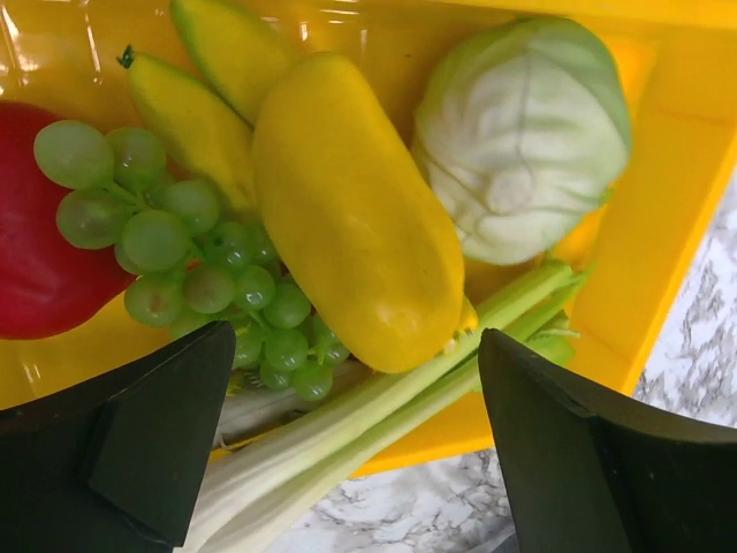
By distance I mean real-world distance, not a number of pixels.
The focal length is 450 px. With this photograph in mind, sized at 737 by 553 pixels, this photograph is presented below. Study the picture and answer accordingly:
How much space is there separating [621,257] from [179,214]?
0.861 ft

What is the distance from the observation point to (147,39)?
179 mm

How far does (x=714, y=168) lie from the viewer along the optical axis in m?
0.23

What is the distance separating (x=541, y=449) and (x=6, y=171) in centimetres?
16.0

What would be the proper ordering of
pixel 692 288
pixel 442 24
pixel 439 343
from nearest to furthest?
pixel 439 343 < pixel 442 24 < pixel 692 288

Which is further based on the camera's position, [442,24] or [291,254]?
[442,24]

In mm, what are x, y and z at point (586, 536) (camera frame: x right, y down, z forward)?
(36, 43, 75)

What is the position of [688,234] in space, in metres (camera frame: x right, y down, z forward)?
(0.175, -0.026, 0.246)

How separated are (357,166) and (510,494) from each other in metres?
0.10

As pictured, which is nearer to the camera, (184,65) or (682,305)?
(184,65)

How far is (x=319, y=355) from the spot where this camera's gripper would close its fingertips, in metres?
0.05

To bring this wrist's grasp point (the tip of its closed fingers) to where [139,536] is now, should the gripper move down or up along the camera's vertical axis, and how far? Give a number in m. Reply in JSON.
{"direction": "down", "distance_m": 0.034}

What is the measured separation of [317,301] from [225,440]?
0.09 metres

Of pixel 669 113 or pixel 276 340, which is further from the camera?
pixel 669 113

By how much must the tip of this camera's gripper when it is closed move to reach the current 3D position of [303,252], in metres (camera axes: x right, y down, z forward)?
(-0.017, -0.029, 0.008)

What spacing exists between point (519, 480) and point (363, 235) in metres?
0.09

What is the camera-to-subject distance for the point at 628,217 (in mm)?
278

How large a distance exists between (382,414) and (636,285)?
18.0 centimetres

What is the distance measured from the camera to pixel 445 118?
0.539ft

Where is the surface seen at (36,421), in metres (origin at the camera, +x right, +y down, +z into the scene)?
(-0.052, 0.022, 0.069)

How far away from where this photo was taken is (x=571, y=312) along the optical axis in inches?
12.86

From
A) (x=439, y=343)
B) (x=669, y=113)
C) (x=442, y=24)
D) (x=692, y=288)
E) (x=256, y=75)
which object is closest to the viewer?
(x=256, y=75)

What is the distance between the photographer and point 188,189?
0.493 feet

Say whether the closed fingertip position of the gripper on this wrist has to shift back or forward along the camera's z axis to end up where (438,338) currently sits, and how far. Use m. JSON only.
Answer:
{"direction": "forward", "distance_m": 0.022}

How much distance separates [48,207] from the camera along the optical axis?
13.6 cm

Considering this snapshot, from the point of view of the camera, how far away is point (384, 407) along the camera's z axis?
8.74 inches

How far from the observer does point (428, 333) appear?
0.17 metres
